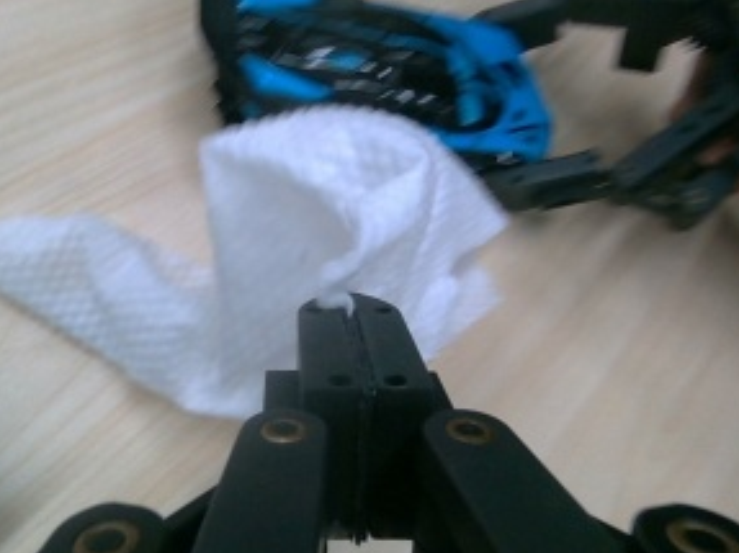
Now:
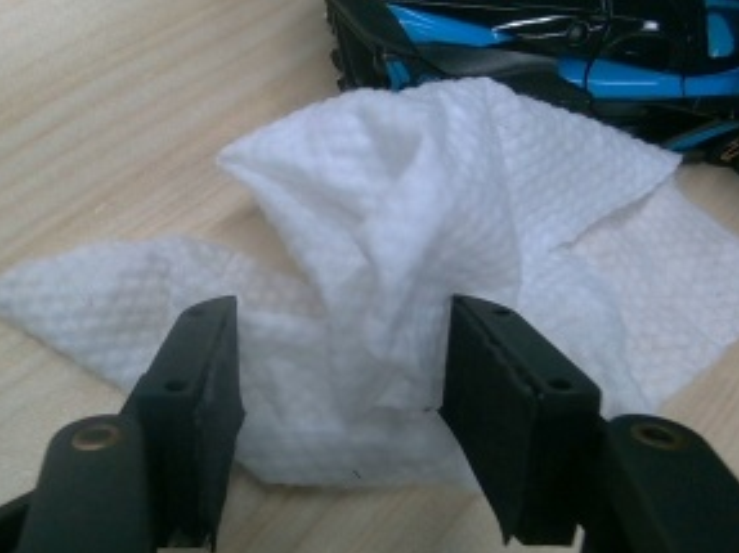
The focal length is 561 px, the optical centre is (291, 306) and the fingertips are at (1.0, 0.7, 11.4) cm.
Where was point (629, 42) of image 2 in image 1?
[412, 106]
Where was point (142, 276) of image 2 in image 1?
[64, 240]
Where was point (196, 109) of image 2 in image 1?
[107, 114]
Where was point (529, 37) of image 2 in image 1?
[345, 95]
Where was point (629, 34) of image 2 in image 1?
[412, 101]
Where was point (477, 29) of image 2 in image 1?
[312, 86]
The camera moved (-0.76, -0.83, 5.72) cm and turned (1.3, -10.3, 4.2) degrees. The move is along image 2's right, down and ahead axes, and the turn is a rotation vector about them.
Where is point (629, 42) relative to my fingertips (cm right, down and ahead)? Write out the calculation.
In image 1: (412, 106)
Lens distortion: small
Corrected for the turn = (412, 106) rotated by (-1.3, 10.3, -4.2) degrees = (506, 97)
Parallax in x = 506 − 629 = -123 px
Pixels from centre = 506 − 291 = 215 px
Depth = (focal length × move right − pixels from centre × move ahead) ÷ parallax = (561 × (-0.76) − 215 × 5.72) ÷ (-123) = (-426.36 − 1229.8) ÷ (-123) = -1656.16 ÷ (-123) = 13.5 cm
Right of the camera = (x − centre x) × depth ÷ focal length = (629 − 291) × 13.5 ÷ 561 = 8.1 cm
Down from the camera = (y − centre y) × depth ÷ focal length = (42 − 306) × 13.5 ÷ 561 = -6.4 cm
From the fingertips = (right, down, depth) − fingertips = (8.1, -6.4, 13.5) − (1.0, 0.7, 11.4) = (7.1, -7.1, 2.1) cm
Is that point where the fingertips would close? no
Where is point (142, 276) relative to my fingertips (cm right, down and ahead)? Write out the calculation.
In image 1: (64, 240)
Lens distortion: small, but the shift is too small to rely on once the turn is undone
Estimated depth ≈ 11.9 cm
Right of the camera = (x − centre x) × depth ÷ focal length = (142 − 291) × 11.9 ÷ 561 = -3.2 cm
Down from the camera = (y − centre y) × depth ÷ focal length = (276 − 306) × 11.9 ÷ 561 = -0.6 cm
From the fingertips = (right, down, depth) − fingertips = (-3.2, -0.6, 11.9) − (1.0, 0.7, 11.4) = (-4.2, -1.3, 0.5) cm
Is that point where the fingertips would close? maybe
